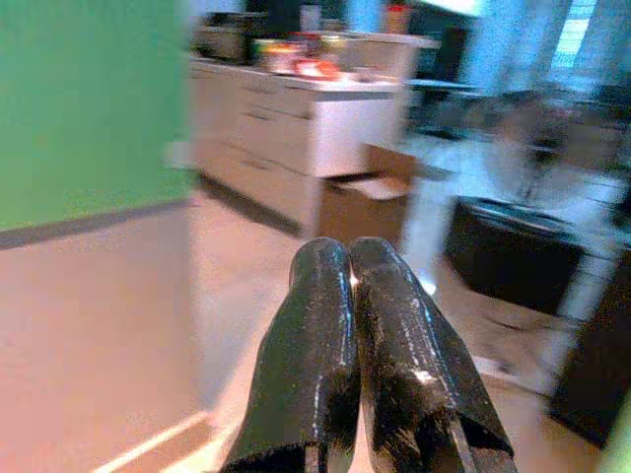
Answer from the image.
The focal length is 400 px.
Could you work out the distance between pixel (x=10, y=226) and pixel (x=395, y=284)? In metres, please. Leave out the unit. 0.57
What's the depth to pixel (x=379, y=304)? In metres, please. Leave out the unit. 0.07
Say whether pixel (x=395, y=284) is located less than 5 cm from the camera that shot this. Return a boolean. false
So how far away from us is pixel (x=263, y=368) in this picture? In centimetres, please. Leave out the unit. 6
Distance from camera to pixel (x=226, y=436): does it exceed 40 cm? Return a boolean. true
